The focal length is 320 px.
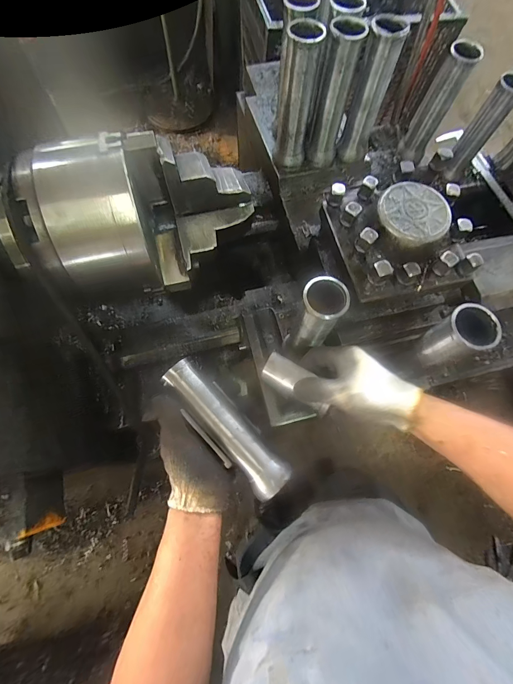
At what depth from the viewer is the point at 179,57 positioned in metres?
1.79

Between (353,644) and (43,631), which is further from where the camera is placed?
(43,631)

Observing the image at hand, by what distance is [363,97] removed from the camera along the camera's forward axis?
499mm

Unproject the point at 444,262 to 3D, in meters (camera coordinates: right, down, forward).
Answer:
(0.208, -0.088, 0.354)

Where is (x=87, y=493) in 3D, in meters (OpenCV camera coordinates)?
(-0.625, 0.559, 1.177)

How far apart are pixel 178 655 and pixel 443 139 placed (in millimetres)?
999

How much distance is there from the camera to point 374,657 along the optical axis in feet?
0.67

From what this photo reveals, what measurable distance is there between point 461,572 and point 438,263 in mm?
297

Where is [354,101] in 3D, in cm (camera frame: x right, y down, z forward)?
(15.7, -38.4, 50.9)

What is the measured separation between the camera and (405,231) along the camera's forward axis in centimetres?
34.8

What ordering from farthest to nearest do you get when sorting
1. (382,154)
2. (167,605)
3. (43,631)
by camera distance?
(43,631), (382,154), (167,605)

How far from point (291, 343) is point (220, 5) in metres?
2.02

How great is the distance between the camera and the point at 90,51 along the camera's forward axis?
1.82 m

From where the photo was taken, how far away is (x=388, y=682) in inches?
7.43

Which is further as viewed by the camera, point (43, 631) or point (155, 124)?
point (155, 124)

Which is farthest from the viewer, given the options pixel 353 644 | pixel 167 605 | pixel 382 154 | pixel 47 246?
pixel 382 154

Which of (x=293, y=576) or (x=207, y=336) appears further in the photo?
(x=207, y=336)

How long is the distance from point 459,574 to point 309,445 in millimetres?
1065

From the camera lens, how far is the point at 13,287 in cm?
39.4

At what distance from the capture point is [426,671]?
7.38 inches

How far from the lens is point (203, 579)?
1.105 feet

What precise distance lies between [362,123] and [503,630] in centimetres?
63.7

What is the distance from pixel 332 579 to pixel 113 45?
263.7 cm
